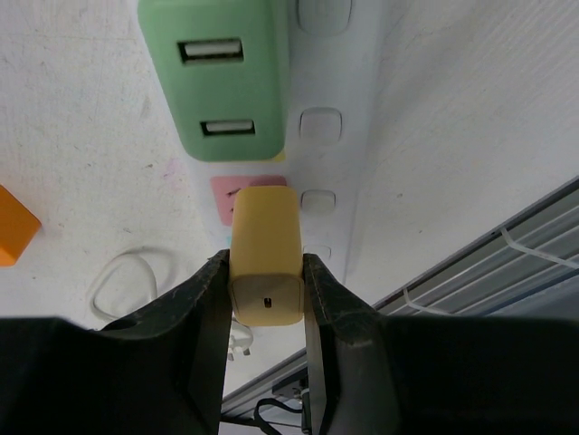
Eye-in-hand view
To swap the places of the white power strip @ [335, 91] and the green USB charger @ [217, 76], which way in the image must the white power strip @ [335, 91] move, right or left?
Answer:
left
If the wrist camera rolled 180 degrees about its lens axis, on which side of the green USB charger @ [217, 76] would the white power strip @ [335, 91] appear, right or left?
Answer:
left
